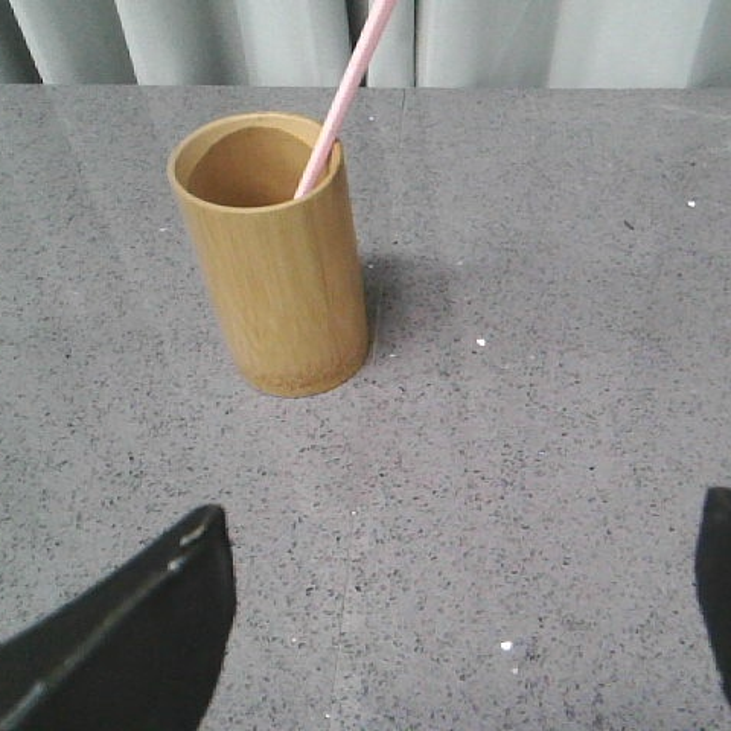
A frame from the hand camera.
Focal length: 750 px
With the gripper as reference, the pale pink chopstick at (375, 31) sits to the left.
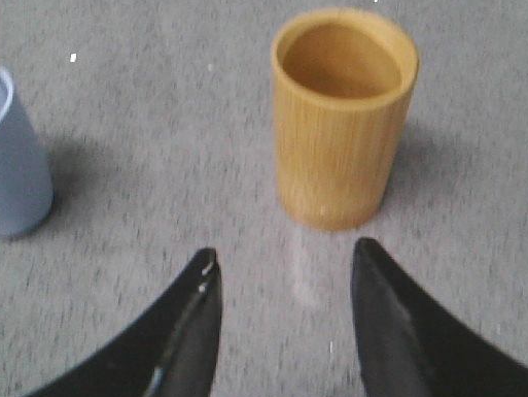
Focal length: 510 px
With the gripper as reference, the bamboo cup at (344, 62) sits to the right.
